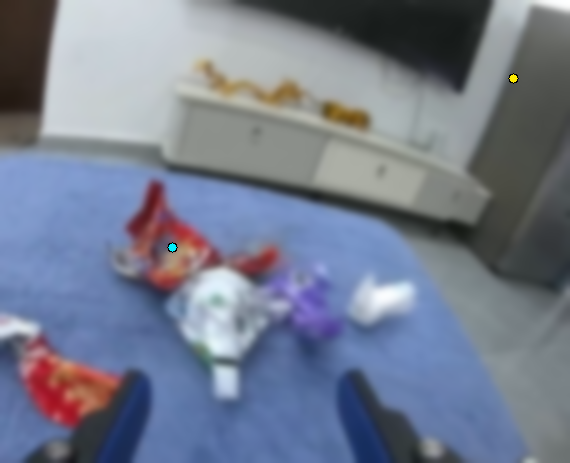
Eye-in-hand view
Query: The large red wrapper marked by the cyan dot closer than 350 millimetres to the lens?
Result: yes
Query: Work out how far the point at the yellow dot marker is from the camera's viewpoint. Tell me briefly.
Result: Around 1887 millimetres.
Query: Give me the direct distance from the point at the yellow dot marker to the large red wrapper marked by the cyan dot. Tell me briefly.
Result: ~2470 millimetres
